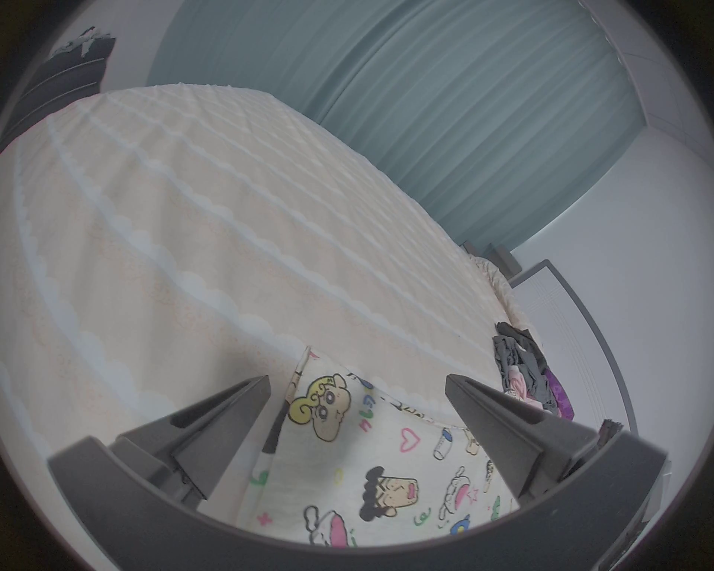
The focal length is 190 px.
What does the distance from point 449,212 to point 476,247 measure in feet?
1.428

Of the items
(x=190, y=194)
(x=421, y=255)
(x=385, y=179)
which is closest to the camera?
(x=190, y=194)

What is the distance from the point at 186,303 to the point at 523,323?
1.123 metres

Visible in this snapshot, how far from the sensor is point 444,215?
124.4 centimetres

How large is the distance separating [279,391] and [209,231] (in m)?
0.141

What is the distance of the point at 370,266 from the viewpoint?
0.268 metres

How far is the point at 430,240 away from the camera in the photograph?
0.616m

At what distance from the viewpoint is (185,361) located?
0.082 metres

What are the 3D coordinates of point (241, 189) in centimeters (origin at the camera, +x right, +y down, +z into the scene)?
(-13.5, -11.2, 19.0)

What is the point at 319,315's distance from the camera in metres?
0.167

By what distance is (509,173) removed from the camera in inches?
38.02

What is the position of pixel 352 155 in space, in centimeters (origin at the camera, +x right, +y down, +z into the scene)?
(-1.7, -50.8, 66.8)

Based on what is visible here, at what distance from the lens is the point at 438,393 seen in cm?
20.5

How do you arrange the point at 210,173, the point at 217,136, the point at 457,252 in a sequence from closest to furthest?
the point at 210,173, the point at 217,136, the point at 457,252

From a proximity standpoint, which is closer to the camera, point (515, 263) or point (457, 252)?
point (457, 252)

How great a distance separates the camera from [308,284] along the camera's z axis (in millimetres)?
179

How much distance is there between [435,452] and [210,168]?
0.389 meters

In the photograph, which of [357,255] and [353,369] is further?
[357,255]

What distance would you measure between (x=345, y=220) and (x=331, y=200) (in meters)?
0.050

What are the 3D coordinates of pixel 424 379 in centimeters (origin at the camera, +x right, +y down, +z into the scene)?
(7.9, 11.1, 20.4)

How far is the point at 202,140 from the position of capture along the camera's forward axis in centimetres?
18.8

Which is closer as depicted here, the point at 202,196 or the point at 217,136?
the point at 202,196

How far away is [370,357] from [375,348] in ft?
0.045
